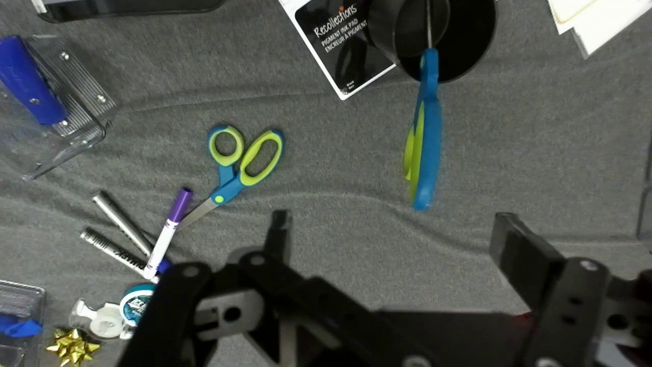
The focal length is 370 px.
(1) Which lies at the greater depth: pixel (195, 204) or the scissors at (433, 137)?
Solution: Pixel (195, 204) is more distant.
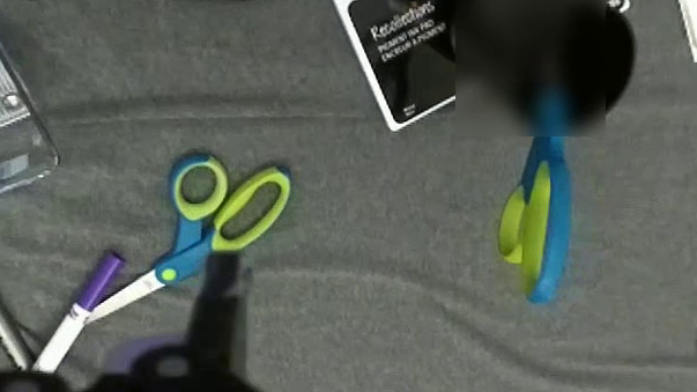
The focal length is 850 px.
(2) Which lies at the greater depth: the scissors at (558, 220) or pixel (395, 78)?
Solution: Pixel (395, 78) is more distant.
